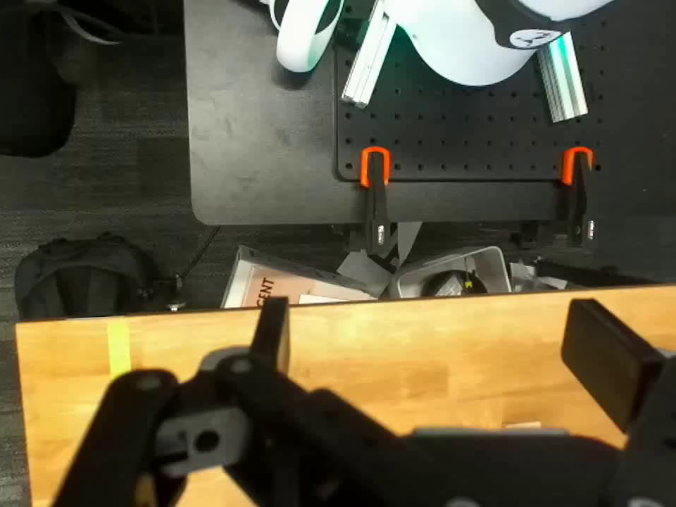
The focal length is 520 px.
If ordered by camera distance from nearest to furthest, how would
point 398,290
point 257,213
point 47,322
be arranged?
1. point 257,213
2. point 47,322
3. point 398,290

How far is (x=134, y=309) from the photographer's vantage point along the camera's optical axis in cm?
128.7

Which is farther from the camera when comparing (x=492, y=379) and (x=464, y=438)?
(x=492, y=379)

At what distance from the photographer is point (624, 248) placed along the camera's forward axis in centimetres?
167.2

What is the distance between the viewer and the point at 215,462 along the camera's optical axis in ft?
0.380

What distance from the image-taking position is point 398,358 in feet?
2.296

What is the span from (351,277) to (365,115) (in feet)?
3.190

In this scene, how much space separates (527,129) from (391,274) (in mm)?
917

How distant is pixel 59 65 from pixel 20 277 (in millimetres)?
580

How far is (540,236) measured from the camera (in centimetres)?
59.8

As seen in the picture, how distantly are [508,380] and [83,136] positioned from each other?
4.101 ft

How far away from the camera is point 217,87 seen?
50.8 centimetres

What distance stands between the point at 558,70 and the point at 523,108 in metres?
0.049

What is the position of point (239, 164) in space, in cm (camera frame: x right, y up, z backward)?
(-9.9, 9.0, -51.9)

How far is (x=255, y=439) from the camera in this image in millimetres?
112

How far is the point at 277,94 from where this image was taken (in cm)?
51.8

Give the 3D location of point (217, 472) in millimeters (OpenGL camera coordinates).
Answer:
(-163, -295, -693)

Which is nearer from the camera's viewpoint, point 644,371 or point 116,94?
point 644,371

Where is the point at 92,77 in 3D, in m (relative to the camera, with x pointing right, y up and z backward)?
(-0.662, 0.476, -1.386)

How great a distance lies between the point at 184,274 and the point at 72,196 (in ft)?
1.207

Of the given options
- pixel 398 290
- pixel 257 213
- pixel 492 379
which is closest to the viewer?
pixel 257 213

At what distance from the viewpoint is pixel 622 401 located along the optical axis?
131 millimetres

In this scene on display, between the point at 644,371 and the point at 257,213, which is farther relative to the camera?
the point at 257,213
